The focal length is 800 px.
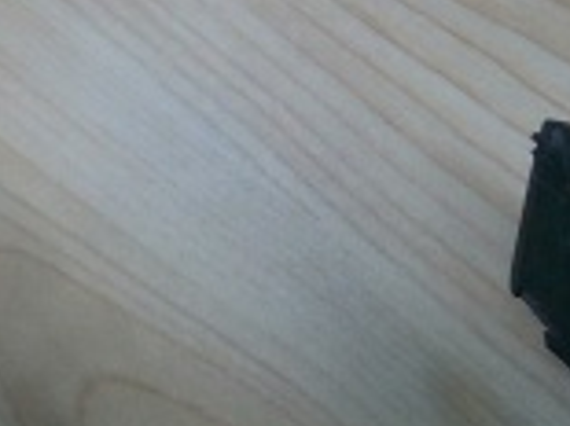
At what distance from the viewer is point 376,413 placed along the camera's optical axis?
0.118 metres

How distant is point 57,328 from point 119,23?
0.064 m

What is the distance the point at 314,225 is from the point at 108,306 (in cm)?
3.5

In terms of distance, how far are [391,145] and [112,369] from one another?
60 millimetres

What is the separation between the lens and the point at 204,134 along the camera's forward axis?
140 millimetres

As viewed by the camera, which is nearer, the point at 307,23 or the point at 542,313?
the point at 542,313

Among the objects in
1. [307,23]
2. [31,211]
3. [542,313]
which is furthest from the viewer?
[307,23]

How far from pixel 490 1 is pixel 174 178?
0.072m

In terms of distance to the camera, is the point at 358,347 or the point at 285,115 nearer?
the point at 358,347

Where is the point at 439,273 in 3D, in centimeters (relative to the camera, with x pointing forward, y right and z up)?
(13.0, 2.3, -0.9)

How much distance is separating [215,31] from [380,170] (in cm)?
4.2

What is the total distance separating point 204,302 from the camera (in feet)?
0.407

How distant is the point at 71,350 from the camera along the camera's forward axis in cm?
11.8

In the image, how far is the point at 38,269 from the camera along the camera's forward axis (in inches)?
4.88

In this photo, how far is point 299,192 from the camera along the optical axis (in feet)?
0.443

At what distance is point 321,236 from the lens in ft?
0.432

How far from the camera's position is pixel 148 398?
0.116 metres

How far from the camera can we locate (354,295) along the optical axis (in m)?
0.127

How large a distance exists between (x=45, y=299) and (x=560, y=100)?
9.4 centimetres

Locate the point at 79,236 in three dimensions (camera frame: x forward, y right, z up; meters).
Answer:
(0.128, -0.034, -0.004)

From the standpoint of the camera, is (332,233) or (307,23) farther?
(307,23)

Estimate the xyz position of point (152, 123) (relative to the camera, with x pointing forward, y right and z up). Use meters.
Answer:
(0.140, -0.024, 0.016)

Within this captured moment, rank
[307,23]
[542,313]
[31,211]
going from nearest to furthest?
[542,313] → [31,211] → [307,23]
